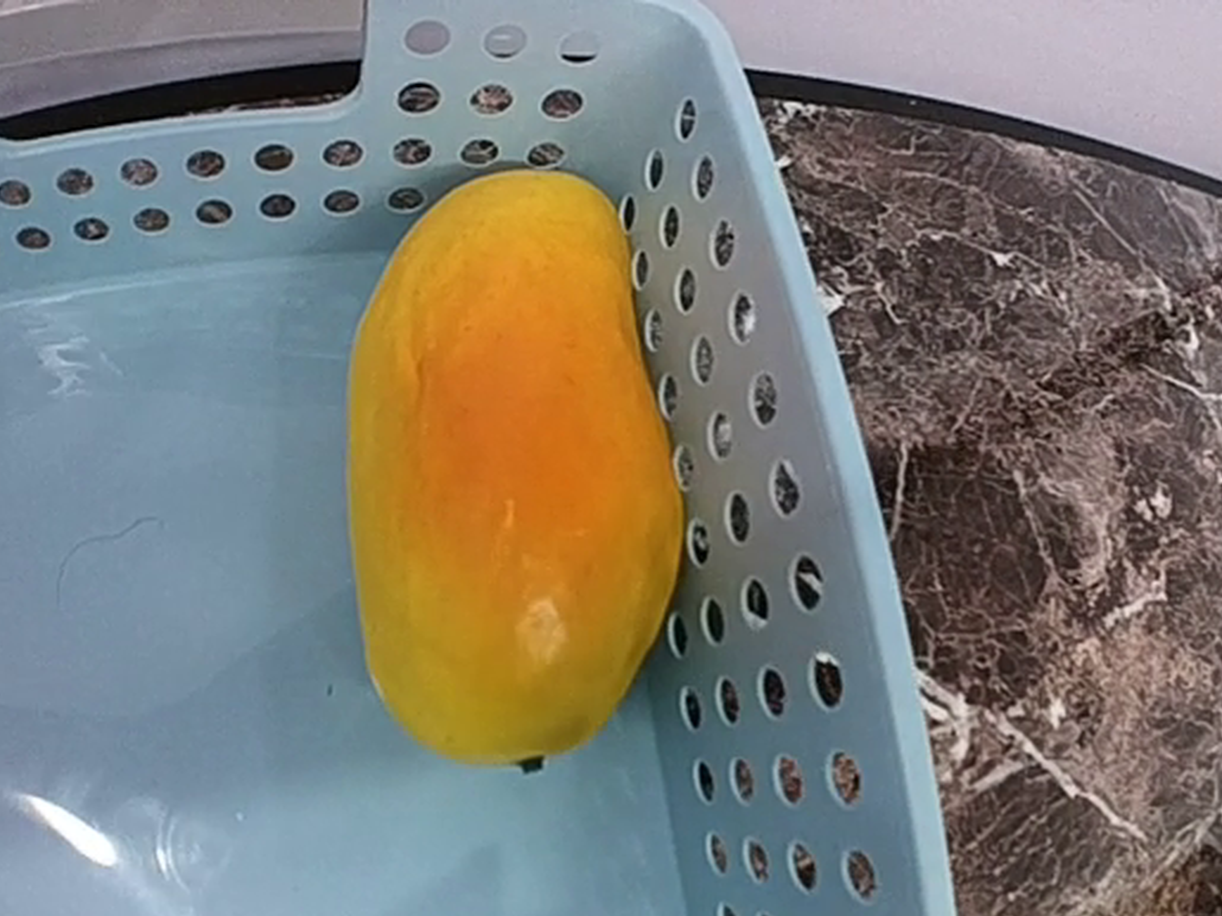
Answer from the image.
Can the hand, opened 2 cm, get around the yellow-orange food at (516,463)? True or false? false
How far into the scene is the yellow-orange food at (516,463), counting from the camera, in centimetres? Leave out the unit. 12.6
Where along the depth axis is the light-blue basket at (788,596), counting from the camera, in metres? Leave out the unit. 0.126
